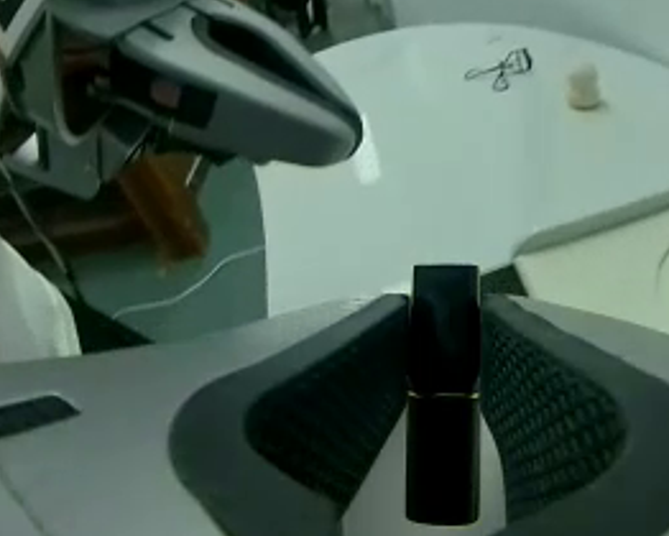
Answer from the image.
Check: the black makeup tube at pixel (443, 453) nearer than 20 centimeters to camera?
yep
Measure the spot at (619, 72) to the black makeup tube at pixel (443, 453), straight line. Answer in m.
0.503 meters
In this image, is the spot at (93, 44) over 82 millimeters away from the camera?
yep
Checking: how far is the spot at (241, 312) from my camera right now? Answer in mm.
1396 millimeters
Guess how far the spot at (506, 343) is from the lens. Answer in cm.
10.3 centimeters
